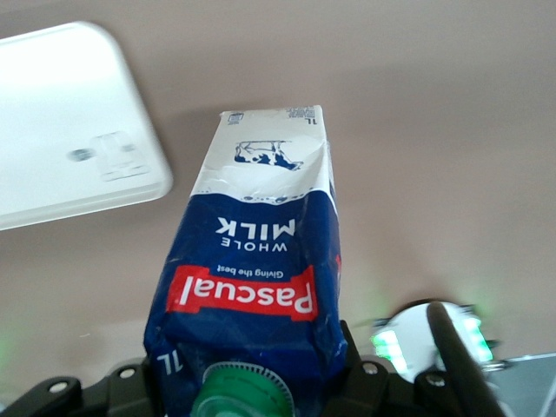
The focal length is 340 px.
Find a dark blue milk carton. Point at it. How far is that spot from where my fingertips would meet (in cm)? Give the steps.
Where the fingertips would meet: pixel (257, 332), depth ≈ 16.4 cm
Dark blue milk carton: pixel (246, 301), depth ≈ 11.9 cm
Ahead = object depth − fingertip depth = 11.9 − 16.4 = -4.5 cm
Right of the fingertips ≈ -0.1 cm
Down from the fingertips ≈ -2.7 cm
Distance = √(ahead² + right² + down²) = √((-4.5)² + (-0.1)² + (-2.7)²) = 5.2 cm
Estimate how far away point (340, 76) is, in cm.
39.5
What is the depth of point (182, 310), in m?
0.116
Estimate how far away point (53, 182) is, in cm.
46.1
